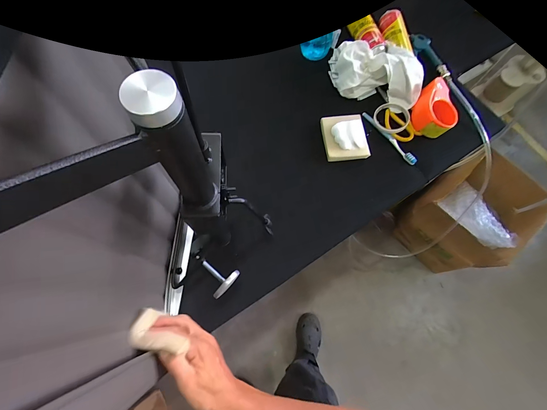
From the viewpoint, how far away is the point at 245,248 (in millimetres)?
602

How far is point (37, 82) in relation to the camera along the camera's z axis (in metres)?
0.203

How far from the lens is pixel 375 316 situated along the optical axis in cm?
124.6

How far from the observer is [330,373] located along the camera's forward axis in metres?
1.151

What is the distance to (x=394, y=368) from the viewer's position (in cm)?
119.0

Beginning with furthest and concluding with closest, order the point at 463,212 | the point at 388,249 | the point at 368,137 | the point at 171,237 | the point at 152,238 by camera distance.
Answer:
the point at 388,249 > the point at 463,212 > the point at 368,137 > the point at 171,237 > the point at 152,238

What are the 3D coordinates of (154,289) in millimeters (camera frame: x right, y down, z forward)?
(-202, 144, 466)

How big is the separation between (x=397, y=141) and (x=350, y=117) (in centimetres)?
13.5

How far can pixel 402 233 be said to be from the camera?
1.276 meters

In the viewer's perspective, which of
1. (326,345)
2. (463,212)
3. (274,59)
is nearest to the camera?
(274,59)

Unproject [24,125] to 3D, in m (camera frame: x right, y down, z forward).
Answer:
(-0.177, -0.057, 0.195)

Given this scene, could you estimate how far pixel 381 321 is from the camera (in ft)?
4.110

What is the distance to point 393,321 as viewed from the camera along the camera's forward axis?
1275 millimetres

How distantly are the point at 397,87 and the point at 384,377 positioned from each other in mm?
1139

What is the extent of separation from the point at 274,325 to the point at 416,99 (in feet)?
3.499

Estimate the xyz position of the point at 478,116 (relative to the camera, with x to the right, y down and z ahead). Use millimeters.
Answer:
(524, -225, 701)

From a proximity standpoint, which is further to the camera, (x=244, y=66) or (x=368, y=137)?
(x=244, y=66)

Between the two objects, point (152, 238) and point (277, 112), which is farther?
point (277, 112)

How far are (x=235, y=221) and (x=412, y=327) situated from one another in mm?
1144

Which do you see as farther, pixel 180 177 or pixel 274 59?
pixel 274 59

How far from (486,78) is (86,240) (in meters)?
1.979

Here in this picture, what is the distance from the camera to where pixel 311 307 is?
1254 mm
